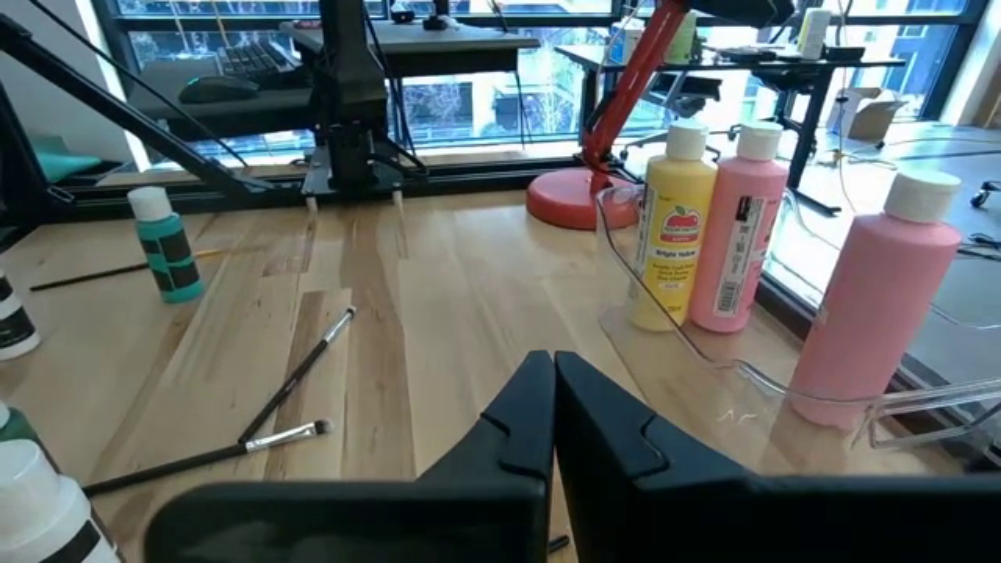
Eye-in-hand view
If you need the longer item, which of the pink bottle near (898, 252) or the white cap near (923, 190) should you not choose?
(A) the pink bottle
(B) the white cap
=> (B) the white cap
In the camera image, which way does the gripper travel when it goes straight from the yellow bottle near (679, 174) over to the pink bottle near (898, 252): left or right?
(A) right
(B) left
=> (A) right
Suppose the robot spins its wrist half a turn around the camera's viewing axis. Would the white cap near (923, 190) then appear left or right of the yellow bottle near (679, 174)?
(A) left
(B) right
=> (A) left
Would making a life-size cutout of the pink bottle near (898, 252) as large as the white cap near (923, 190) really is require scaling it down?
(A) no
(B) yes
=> (B) yes
